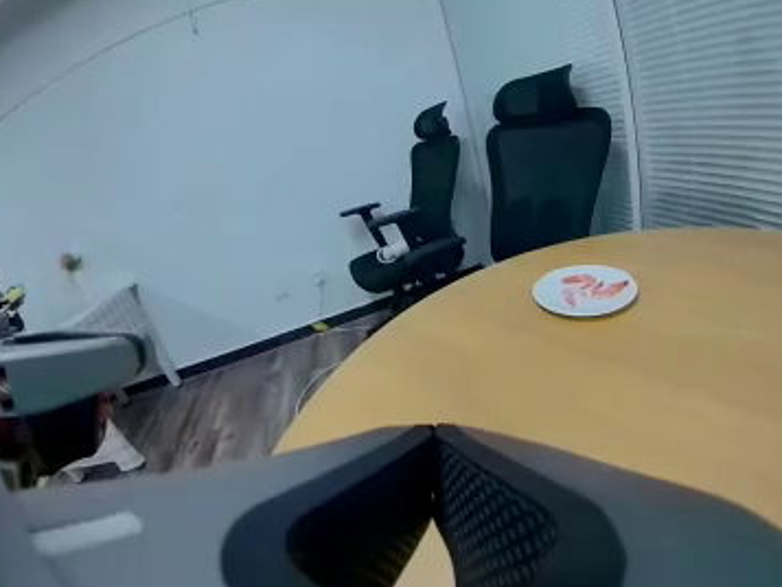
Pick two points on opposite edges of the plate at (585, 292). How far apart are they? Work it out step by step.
Physical size ≈ 15.3 cm
Edges: (533, 292), (638, 292)
Size in the image = 638 − 533 = 105 px
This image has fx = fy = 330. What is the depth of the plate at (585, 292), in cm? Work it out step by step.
Distance = focal length × physical size / size in the image = 330 × 15.3 / 105 = 48.1 cm
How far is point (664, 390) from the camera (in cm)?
27.3
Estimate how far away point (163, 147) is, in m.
1.493
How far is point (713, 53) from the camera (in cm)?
51.5
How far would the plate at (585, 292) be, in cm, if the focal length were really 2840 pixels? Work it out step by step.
Distance = focal length × physical size / size in the image = 2840 × 15.3 / 105 = 413.8 cm
